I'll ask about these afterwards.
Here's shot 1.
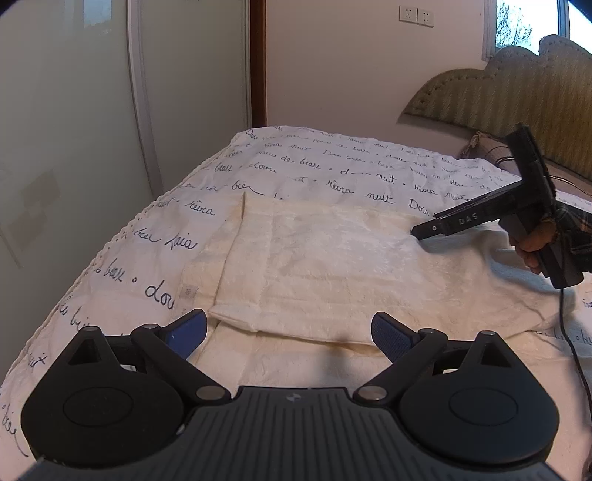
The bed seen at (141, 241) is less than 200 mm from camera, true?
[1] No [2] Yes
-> [1] No
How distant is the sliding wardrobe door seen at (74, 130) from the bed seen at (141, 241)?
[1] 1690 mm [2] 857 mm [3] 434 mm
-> [3] 434 mm
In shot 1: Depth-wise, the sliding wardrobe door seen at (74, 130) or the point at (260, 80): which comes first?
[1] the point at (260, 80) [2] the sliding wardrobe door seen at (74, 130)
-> [2] the sliding wardrobe door seen at (74, 130)
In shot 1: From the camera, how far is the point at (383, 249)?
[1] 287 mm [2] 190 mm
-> [1] 287 mm
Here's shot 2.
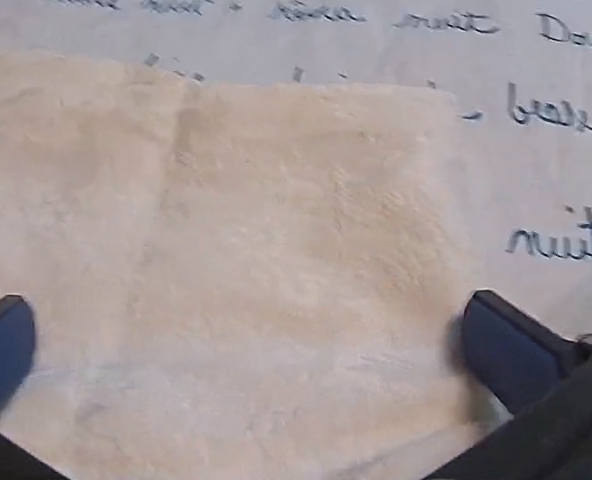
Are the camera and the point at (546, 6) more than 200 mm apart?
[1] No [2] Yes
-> [2] Yes
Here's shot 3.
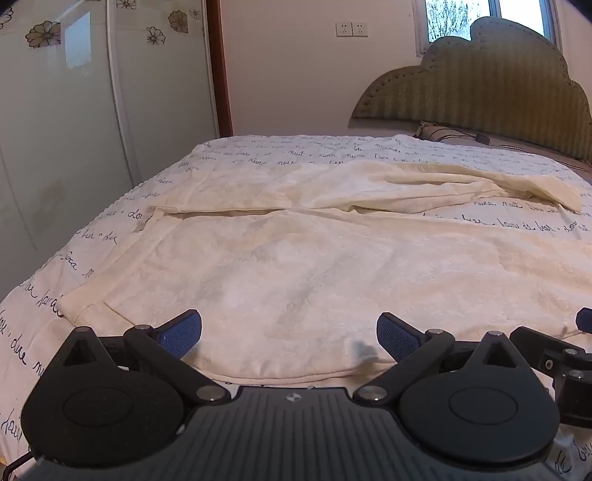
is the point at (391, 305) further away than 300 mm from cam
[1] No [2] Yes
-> [1] No
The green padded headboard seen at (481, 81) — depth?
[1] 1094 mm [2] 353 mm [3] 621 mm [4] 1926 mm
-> [1] 1094 mm
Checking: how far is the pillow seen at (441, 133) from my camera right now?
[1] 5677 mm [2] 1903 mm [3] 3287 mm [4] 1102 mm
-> [4] 1102 mm
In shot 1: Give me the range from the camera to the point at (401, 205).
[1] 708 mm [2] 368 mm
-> [2] 368 mm
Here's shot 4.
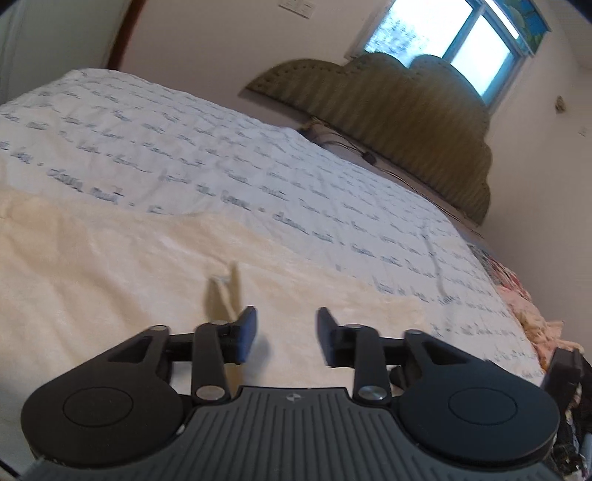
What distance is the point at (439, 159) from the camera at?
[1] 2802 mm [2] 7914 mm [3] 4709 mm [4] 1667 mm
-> [4] 1667 mm
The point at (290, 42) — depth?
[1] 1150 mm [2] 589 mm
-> [1] 1150 mm
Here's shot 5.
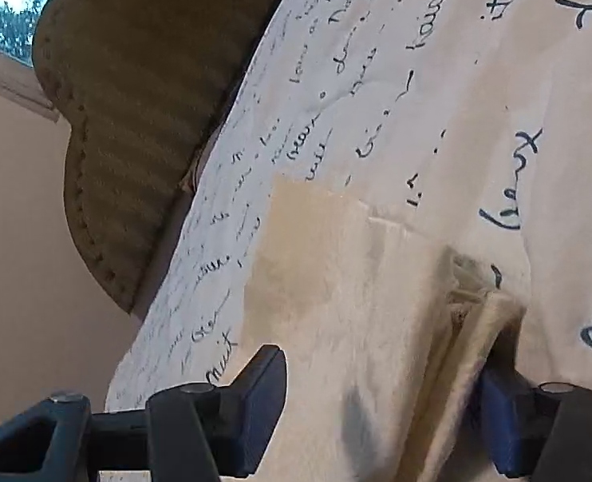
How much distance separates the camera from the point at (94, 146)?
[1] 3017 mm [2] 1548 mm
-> [2] 1548 mm
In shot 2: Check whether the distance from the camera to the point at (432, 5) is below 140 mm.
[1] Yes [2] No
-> [2] No
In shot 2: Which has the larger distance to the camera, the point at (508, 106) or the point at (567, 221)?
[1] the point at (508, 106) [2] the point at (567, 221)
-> [1] the point at (508, 106)
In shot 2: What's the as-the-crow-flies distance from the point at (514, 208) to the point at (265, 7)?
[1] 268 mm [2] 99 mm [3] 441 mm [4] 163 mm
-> [4] 163 mm
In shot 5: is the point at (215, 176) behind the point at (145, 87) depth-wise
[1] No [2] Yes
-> [1] No
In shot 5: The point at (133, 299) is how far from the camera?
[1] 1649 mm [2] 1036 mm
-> [1] 1649 mm
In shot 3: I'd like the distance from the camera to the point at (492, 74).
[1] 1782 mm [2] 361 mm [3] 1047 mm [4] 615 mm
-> [3] 1047 mm
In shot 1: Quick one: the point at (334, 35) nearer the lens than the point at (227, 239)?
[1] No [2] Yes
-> [1] No
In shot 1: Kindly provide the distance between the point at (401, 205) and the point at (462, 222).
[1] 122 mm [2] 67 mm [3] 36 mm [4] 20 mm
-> [1] 122 mm
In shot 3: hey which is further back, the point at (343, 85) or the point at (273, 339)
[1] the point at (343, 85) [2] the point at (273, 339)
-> [1] the point at (343, 85)
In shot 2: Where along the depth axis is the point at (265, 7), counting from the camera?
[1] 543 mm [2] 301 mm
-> [2] 301 mm
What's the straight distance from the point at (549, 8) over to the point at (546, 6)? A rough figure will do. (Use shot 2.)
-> 3 mm
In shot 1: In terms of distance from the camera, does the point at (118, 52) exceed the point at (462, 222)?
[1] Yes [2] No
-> [1] Yes
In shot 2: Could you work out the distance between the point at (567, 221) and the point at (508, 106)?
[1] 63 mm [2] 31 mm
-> [1] 63 mm
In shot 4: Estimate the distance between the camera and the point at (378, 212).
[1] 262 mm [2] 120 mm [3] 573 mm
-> [3] 573 mm
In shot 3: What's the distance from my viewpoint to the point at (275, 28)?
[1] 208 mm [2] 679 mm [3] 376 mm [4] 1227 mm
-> [4] 1227 mm
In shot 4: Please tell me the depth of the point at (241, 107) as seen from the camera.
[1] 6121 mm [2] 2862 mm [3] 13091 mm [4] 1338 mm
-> [4] 1338 mm
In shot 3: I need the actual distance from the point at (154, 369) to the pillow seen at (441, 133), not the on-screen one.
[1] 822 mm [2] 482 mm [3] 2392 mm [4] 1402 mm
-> [4] 1402 mm
